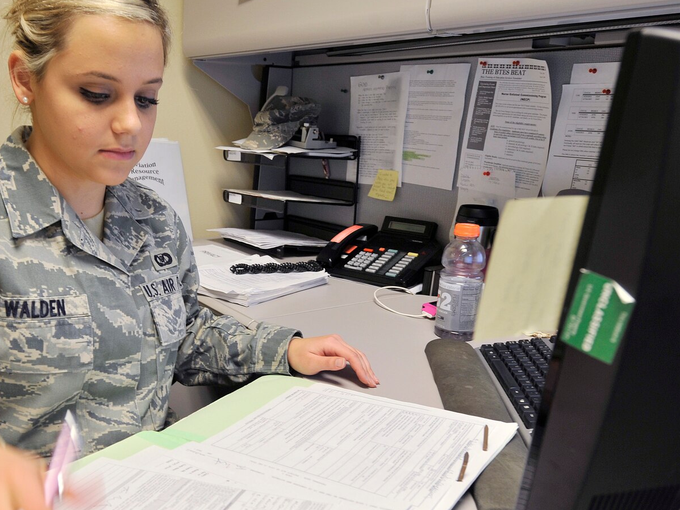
- Estimate the actual length of the printed document on wall at pixel 509,121.
- 23.3cm
- Find the distance between the pen at pixel 50,489 and the camera.
- 49.0cm
